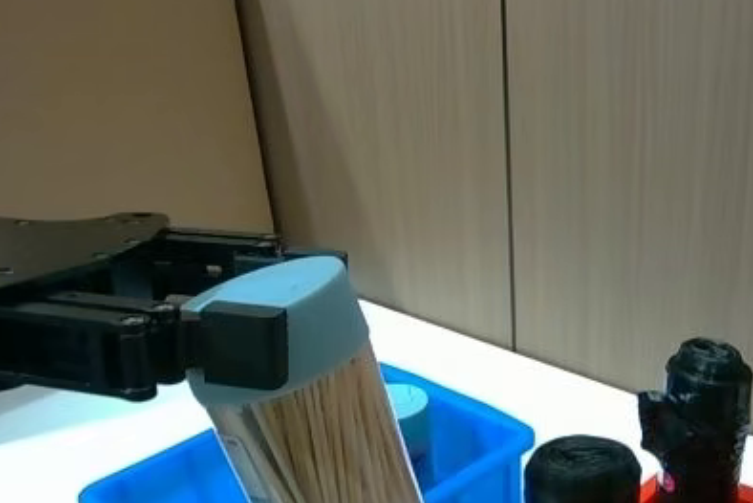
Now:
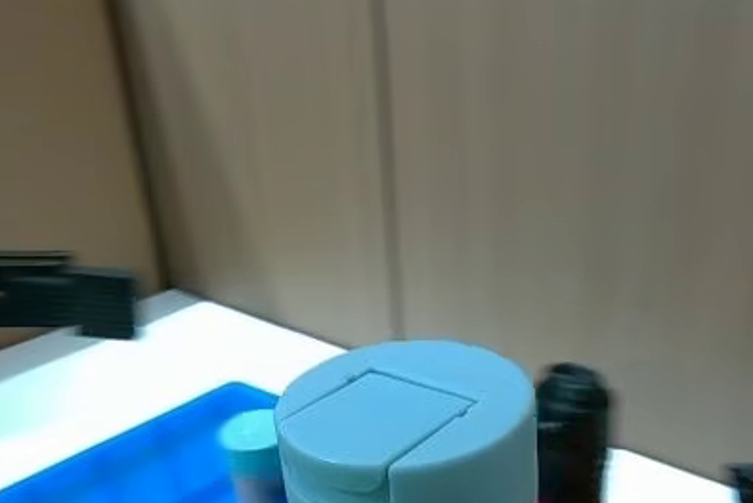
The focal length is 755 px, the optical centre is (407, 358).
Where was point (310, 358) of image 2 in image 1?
[432, 342]
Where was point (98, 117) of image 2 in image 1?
[231, 116]
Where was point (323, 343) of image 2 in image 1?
[442, 328]
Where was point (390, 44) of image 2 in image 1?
[516, 37]
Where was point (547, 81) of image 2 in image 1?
[676, 67]
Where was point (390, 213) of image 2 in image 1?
[512, 201]
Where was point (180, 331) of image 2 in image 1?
hidden
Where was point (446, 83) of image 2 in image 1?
[571, 72]
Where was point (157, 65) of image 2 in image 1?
[287, 65]
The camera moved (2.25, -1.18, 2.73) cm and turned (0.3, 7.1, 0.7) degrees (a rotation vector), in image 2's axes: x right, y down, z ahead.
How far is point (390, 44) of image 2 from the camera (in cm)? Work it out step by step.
Same point in image 1: (516, 37)
Lens distortion: small
Without the rotation = (516, 37) rotated by (-0.3, -7.1, -0.7) degrees = (418, 44)
Shift in x = 418 − 390 = 28 px
Pixels from centre = 418 − 407 = 11 px
Depth = (focal length × move right − pixels from centre × move ahead) / shift = (755 × 2.25 − 11 × 2.73) / 28 = (1698.75 − 30.03) / 28 = 1668.72 / 28 = 59.6 cm
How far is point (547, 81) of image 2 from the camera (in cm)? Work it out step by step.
Same point in image 1: (676, 67)
Lens distortion: small
Without the rotation = (676, 67) rotated by (-0.3, -7.1, -0.7) degrees = (571, 79)
Shift in x = 571 − 547 = 24 px
Pixels from centre = 571 − 407 = 164 px
Depth = (focal length × move right − pixels from centre × move ahead) / shift = (755 × 2.25 − 164 × 2.73) / 24 = (1698.75 − 447.72) / 24 = 1251.03 / 24 = 52.1 cm
